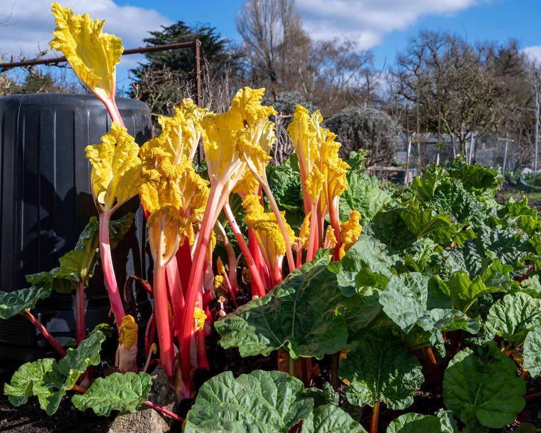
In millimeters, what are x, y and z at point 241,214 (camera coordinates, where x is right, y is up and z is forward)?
(-128, 11, 2267)

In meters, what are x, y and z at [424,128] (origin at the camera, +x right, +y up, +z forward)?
(6.82, 3.89, 22.36)

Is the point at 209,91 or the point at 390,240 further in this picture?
the point at 209,91

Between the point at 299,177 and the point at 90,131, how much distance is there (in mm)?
959

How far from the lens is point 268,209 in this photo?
226 cm

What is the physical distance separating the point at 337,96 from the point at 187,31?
25.7 ft

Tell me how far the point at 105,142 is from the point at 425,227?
122 centimetres

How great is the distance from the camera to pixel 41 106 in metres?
1.94

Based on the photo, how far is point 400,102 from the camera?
21.4m

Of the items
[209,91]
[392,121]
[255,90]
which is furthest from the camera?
[392,121]

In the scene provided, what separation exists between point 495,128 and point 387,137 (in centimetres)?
1013

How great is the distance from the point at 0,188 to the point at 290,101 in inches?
394

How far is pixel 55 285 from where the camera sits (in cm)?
181

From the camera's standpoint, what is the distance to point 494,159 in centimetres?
2162

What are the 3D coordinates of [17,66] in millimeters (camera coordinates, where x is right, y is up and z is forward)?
(-2371, 1405, 4730)

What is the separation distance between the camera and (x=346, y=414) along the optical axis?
3.90ft

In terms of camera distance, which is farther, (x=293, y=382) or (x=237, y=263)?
(x=237, y=263)

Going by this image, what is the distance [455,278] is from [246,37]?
88.9 ft

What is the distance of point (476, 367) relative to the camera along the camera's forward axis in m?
1.39

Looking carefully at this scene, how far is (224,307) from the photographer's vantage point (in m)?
1.92

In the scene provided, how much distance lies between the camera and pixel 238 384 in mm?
1259

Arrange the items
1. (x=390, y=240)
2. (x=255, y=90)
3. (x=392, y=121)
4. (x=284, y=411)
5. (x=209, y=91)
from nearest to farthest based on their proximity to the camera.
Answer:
(x=284, y=411) < (x=255, y=90) < (x=390, y=240) < (x=209, y=91) < (x=392, y=121)

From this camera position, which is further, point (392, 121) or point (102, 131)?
point (392, 121)
